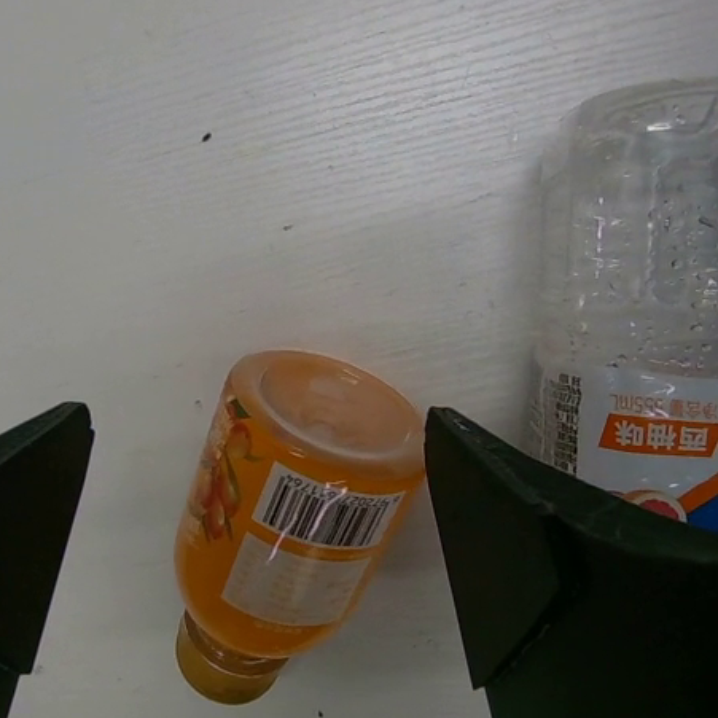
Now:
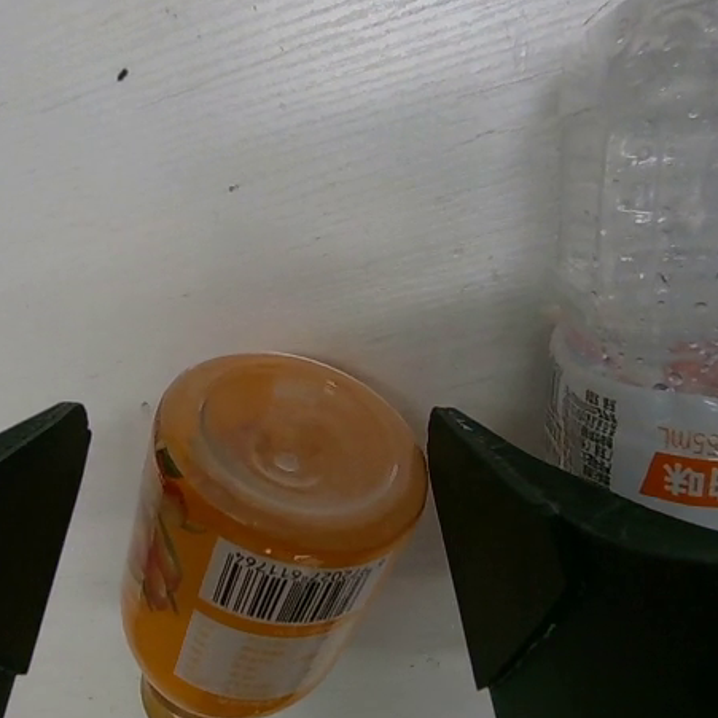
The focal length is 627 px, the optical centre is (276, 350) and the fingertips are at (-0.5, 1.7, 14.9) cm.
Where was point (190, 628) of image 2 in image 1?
[240, 550]
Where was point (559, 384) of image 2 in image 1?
[540, 381]
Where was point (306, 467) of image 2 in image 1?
[337, 432]
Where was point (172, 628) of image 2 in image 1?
[225, 553]
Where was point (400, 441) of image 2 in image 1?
[410, 419]
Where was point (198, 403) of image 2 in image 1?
[259, 374]
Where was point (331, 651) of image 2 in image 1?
[351, 584]
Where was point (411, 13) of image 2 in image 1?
[432, 105]
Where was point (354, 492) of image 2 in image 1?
[375, 447]
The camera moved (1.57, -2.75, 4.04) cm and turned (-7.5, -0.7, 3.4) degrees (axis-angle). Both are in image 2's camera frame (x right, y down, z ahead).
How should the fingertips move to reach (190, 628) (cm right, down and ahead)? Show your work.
In image 1: (240, 550)
Lens distortion: small
Without the rotation = (240, 550) rotated by (7.5, 0.7, -3.4) degrees = (258, 464)
Disparity in y = 464 - 628 = -164 px
Pixels from centre = 464 - 350 = 114 px
Depth = (focal length * move down - pixels from centre * move ahead) / disparity = (627 * (-2.75) - 114 * 4.04) / (-164) = (-1724.25 - 460.56) / (-164) = -2184.81 / (-164) = 13.3 cm
Right of the camera = (x - centre x) * depth / focal length = (190 - 276) * 13.3 / 627 = -1.8 cm
Down from the camera = (y - centre y) * depth / focal length = (628 - 350) * 13.3 / 627 = 5.9 cm
From the fingertips = (right, down, depth) - fingertips = (-1.8, 5.9, 13.3) - (-0.5, 1.7, 14.9) = (-1.3, 4.2, -1.6) cm
Between the fingers? maybe
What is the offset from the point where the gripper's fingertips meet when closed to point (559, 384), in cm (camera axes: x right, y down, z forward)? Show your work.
In image 1: (540, 381)
Lens distortion: small
Without the rotation = (540, 381) rotated by (7.5, 0.7, -3.4) degrees = (549, 283)
Disparity in y = 283 - 384 = -101 px
Pixels from centre = 283 - 350 = -67 px
Depth = (focal length * move down - pixels from centre * move ahead) / disparity = (627 * (-2.75) - (-67) * 4.04) / (-101) = (-1724.25 - (-270.68)) / (-101) = -1453.57 / (-101) = 14.4 cm
Right of the camera = (x - centre x) * depth / focal length = (559 - 276) * 14.4 / 627 = 6.5 cm
Down from the camera = (y - centre y) * depth / focal length = (384 - 350) * 14.4 / 627 = 0.8 cm
From the fingertips = (right, down, depth) - fingertips = (6.5, 0.8, 14.4) - (-0.5, 1.7, 14.9) = (7.0, -0.9, -0.5) cm
Between the fingers? no
